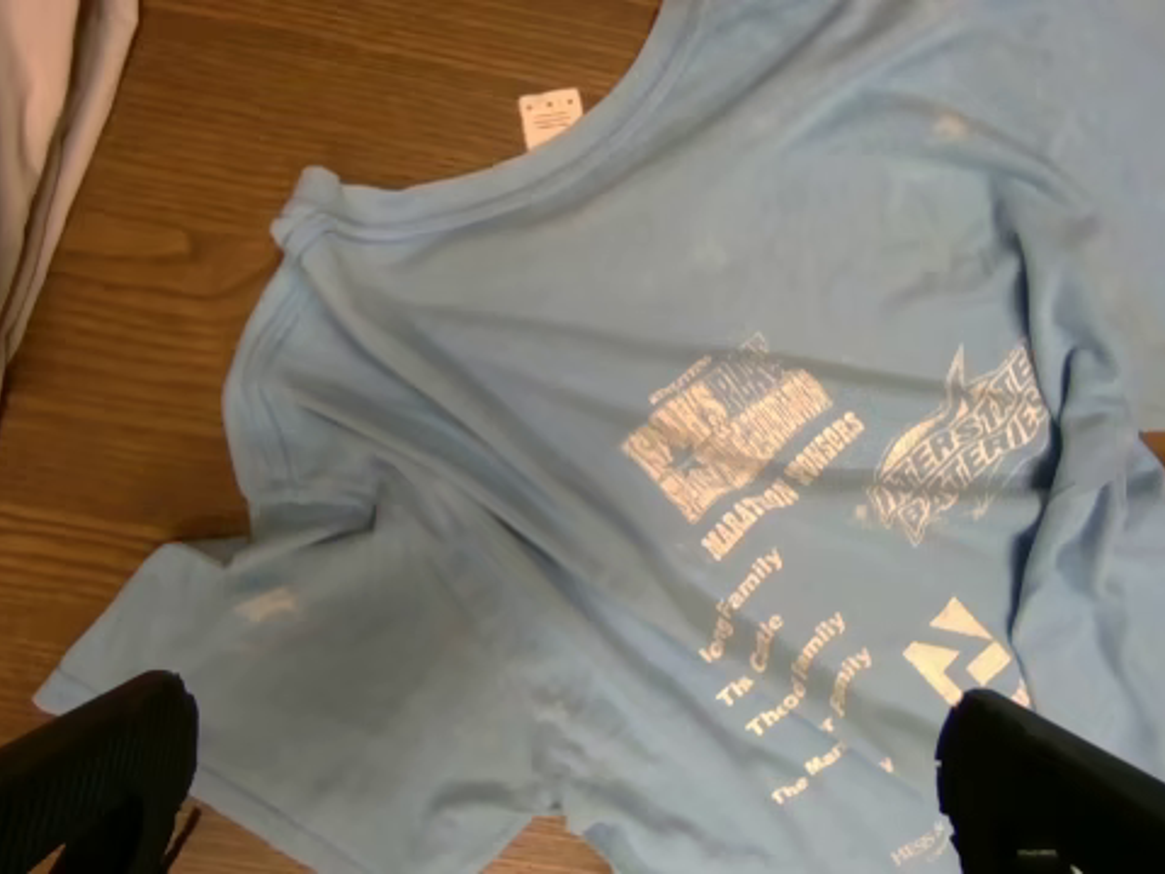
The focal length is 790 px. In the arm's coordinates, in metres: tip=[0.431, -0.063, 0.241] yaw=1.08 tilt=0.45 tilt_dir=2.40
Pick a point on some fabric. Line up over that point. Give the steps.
Fabric: at (49, 47)
Where the gripper would land: (503, 506)
Offset right in the image ~ -0.166 m
Offset up in the image ~ 0.168 m
Image right, in the arm's axes = (cos(yaw), sin(yaw)) = (cos(1.08), sin(1.08)) = (0.471, 0.882)
Image up, in the arm's axes = (-sin(yaw), cos(yaw)) = (-0.882, 0.471)
Move = offset right * image right + offset up * image up = -0.166 * (0.471, 0.882) + 0.168 * (-0.882, 0.471) = (-0.226, -0.067) m
New position = tip + move = (0.431, -0.063) + (-0.226, -0.067) = (0.205, -0.130) m
Distance to move = sqrt((-0.226)**2 + (-0.067)**2) = 0.236 m
Lined up already (within 0.02 m)? 0.236 >= 0.02, so no
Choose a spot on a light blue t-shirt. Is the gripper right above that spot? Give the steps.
Light blue t-shirt: at (697, 389)
Where the gripper would land: (503, 506)
Offset right in the image ~ 0.084 m
Offset up in the image ~ 0.051 m
Image right, in the arm's axes = (cos(yaw), sin(yaw)) = (cos(1.08), sin(1.08)) = (0.471, 0.882)
Image up, in the arm's axes = (-sin(yaw), cos(yaw)) = (-0.882, 0.471)
Move = offset right * image right + offset up * image up = 0.084 * (0.471, 0.882) + 0.051 * (-0.882, 0.471) = (-0.005, 0.098) m
New position = tip + move = (0.431, -0.063) + (-0.005, 0.098) = (0.426, 0.035) m
Distance to move = sqrt((-0.005)**2 + 0.098**2) = 0.098 m
Lined up (within 0.02 m)? 0.098 >= 0.02, so no
